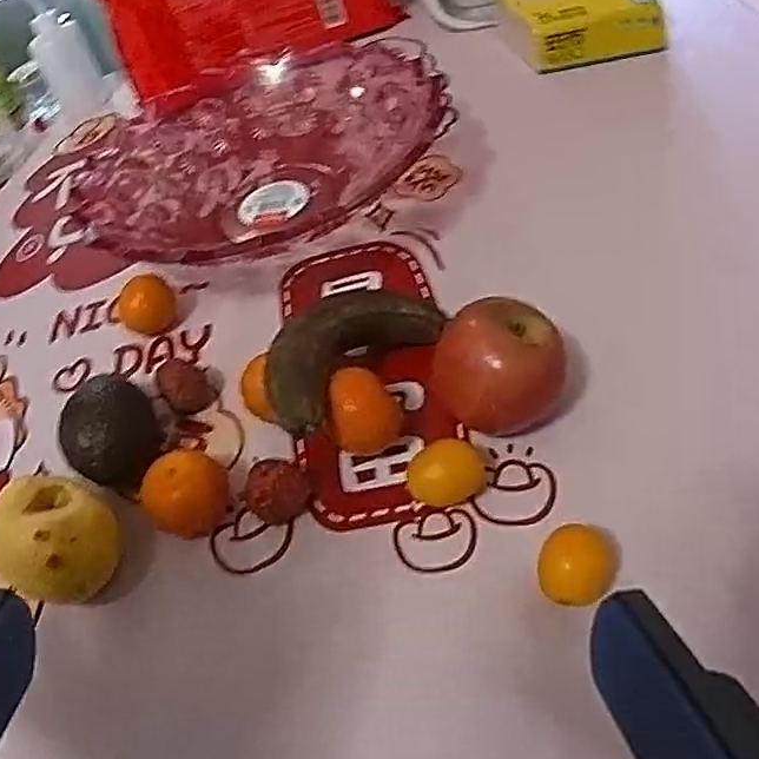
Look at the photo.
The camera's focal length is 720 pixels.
**Question:** If x increases rightward in the image, is the image x of the red apple minus the image x of the small orange near 365,417 negative or positive?
**Answer:** positive

**Question:** Assuming grippers parked at each side edge of the image and the closer one picks things up, will the left gripper pick up the red apple?
**Answer:** no

